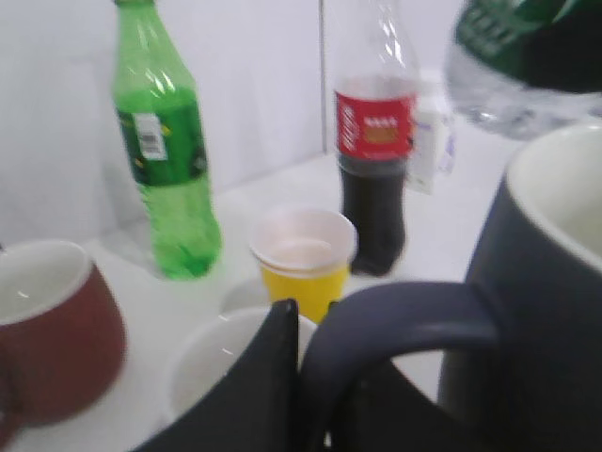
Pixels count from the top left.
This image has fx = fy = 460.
> What's the z-distance of pixel (102, 108) from the camera?
16.9 inches
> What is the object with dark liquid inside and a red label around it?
A soda bottle
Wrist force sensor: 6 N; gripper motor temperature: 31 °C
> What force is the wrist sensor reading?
6 N
> I'm trying to tell which is farther from the camera, the maroon mug near (52, 330) or pixel (266, 329).
The maroon mug near (52, 330)
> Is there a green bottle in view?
Yes, there is a green bottle in view.
> Is the separation between the handle near (404, 315) and the camera under 2 inches?
No
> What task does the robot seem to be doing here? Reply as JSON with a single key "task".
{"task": "handling a mug"}
